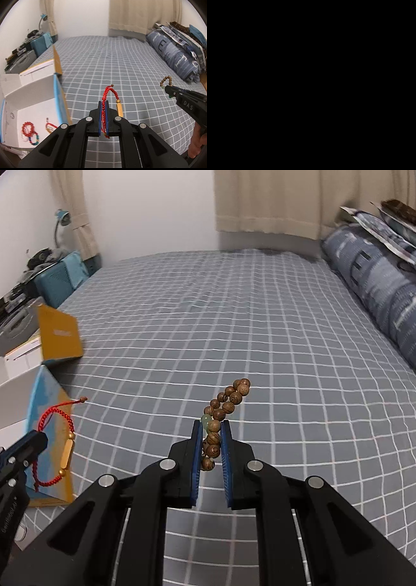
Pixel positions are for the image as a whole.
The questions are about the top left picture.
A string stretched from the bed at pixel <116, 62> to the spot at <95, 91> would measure 33 centimeters.
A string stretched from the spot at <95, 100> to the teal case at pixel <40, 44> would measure 107 centimeters.
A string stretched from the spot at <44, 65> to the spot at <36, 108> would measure 28 centimeters.
